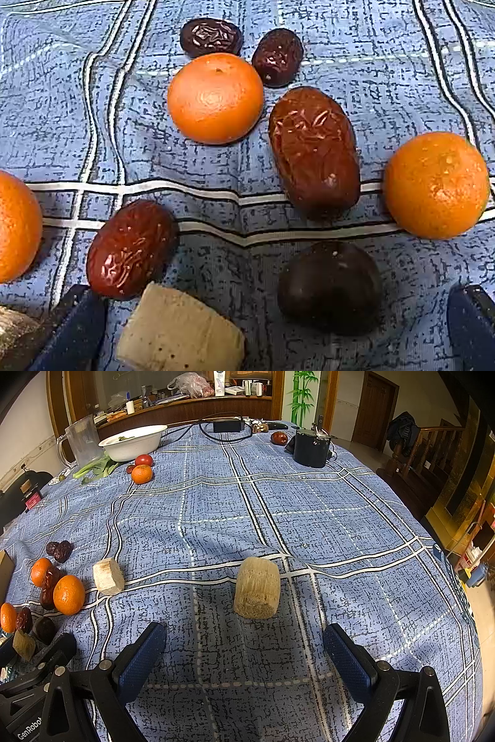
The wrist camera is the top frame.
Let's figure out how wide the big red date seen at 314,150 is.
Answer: 25 mm
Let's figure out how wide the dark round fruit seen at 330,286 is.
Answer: 27 mm
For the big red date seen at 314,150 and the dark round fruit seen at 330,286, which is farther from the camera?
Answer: the big red date
